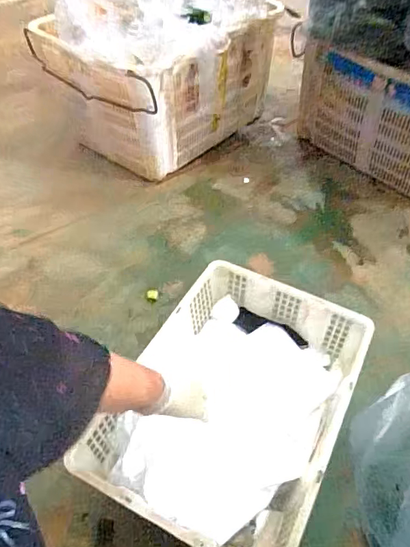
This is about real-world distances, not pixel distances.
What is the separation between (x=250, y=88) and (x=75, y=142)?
61.7cm

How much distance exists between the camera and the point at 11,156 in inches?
56.29

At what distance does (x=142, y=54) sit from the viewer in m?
1.061

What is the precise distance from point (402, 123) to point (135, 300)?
0.881 m

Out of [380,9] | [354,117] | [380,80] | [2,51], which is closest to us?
[380,9]

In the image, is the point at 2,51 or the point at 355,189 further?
the point at 2,51

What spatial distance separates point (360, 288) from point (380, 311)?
0.076 meters

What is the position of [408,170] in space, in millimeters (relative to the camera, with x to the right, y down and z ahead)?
(621, -310, 1262)

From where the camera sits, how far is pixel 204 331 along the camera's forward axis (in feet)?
3.036

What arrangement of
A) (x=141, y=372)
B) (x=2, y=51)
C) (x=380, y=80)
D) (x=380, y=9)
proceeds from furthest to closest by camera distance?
(x=2, y=51)
(x=380, y=80)
(x=380, y=9)
(x=141, y=372)

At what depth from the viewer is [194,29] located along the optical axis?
1.120m

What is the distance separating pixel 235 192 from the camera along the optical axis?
4.372 feet

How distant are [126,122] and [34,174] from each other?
364 millimetres

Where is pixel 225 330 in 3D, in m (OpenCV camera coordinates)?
(0.047, 0.125, 0.919)

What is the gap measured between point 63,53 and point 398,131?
0.925 m

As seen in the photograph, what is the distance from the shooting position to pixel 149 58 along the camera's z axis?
3.511 feet

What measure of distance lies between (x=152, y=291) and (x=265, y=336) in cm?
30.8

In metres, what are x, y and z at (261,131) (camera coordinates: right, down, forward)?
(0.207, -0.499, 1.520)

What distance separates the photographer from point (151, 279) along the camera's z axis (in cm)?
108.1

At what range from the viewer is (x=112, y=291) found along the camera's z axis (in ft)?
3.450

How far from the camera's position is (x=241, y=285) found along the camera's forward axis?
90.7 centimetres

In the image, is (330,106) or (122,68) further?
(330,106)

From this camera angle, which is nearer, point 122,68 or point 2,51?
point 122,68
